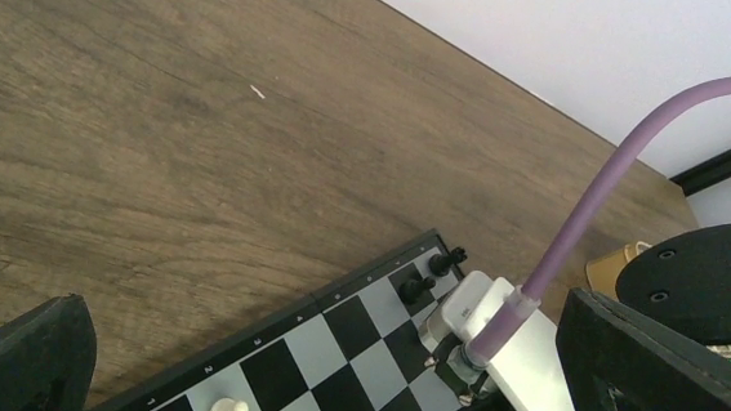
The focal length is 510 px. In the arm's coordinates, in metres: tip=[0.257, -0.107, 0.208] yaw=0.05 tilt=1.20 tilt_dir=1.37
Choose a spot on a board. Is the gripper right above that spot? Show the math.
Board: at (328, 374)
Where the gripper would land: below the image
Error right in the image ≈ 0.115 m
Error up in the image ≈ 0.048 m
Image right, in the arm's axes = (cos(yaw), sin(yaw)) = (cos(0.05), sin(0.05)) = (0.999, 0.050)
Image up, in the arm's axes = (-sin(yaw), cos(yaw)) = (-0.050, 0.999)
Move = error right × image right + error up × image up = 0.115 × (0.999, 0.050) + 0.048 × (-0.050, 0.999) = (0.112, 0.054) m
Target = tip + move = (0.257, -0.107) + (0.112, 0.054) = (0.369, -0.053) m
Length of the move = √(0.112² + 0.054²) = 0.124 m
Lined up (within 0.02 m)? 0.124 ≥ 0.02, so no
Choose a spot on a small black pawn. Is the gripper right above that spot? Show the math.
Small black pawn: at (411, 290)
Where the gripper would land: below the image
Error right in the image ≈ 0.179 m
Error up in the image ≈ 0.110 m
Image right, in the arm's axes = (cos(yaw), sin(yaw)) = (cos(0.05), sin(0.05)) = (0.999, 0.050)
Image up, in the arm's axes = (-sin(yaw), cos(yaw)) = (-0.050, 0.999)
Move = error right × image right + error up × image up = 0.179 × (0.999, 0.050) + 0.110 × (-0.050, 0.999) = (0.173, 0.119) m
Target = tip + move = (0.257, -0.107) + (0.173, 0.119) = (0.430, 0.012) m
Length of the move = √(0.173² + 0.119²) = 0.210 m
Lined up (within 0.02 m)? 0.210 ≥ 0.02, so no
